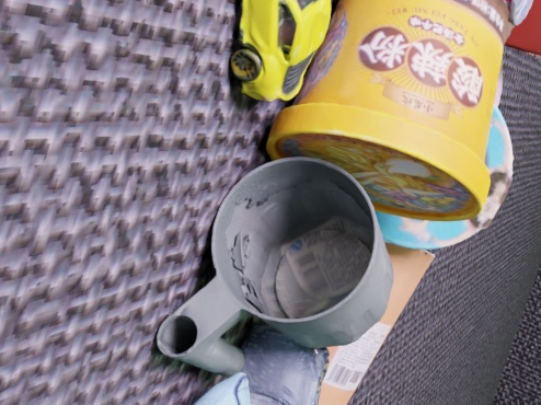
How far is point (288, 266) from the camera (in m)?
0.493
